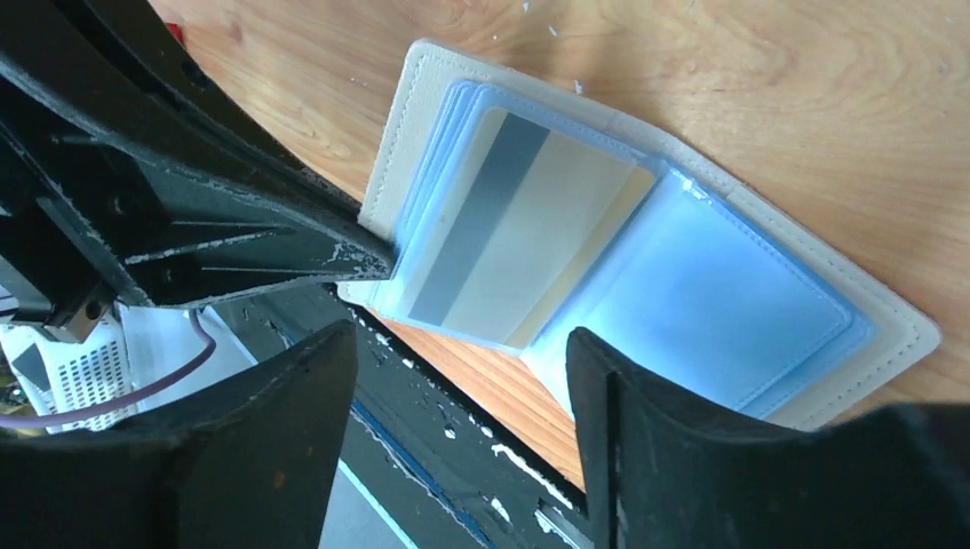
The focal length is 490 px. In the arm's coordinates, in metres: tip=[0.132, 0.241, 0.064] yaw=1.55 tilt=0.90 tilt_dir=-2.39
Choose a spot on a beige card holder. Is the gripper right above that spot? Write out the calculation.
Beige card holder: at (439, 65)
Where the gripper would land: (530, 301)
Error right in the image ~ 0.001 m
Error up in the image ~ 0.074 m
Image right, in the arm's axes = (cos(yaw), sin(yaw)) = (cos(1.55), sin(1.55)) = (0.021, 1.000)
Image up, in the arm's axes = (-sin(yaw), cos(yaw)) = (-1.000, 0.021)
Move = error right * image right + error up * image up = 0.001 * (0.021, 1.000) + 0.074 * (-1.000, 0.021) = (-0.074, 0.003) m
Goal = tip + move = (0.132, 0.241) + (-0.074, 0.003) = (0.058, 0.244) m
Length of the move = sqrt((-0.074)**2 + 0.003**2) = 0.074 m
Lined up (within 0.02 m)? 0.074 >= 0.02, so no
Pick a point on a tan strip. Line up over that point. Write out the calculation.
Tan strip: at (637, 185)
Where the gripper would land: (530, 301)
Error right in the image ~ 0.032 m
Error up in the image ~ 0.042 m
Image right, in the arm's axes = (cos(yaw), sin(yaw)) = (cos(1.55), sin(1.55)) = (0.021, 1.000)
Image up, in the arm's axes = (-sin(yaw), cos(yaw)) = (-1.000, 0.021)
Move = error right * image right + error up * image up = 0.032 * (0.021, 1.000) + 0.042 * (-1.000, 0.021) = (-0.041, 0.033) m
Goal = tip + move = (0.132, 0.241) + (-0.041, 0.033) = (0.091, 0.274) m
Length of the move = sqrt((-0.041)**2 + 0.033**2) = 0.053 m
Lined up already (within 0.02 m)? 0.053 >= 0.02, so no
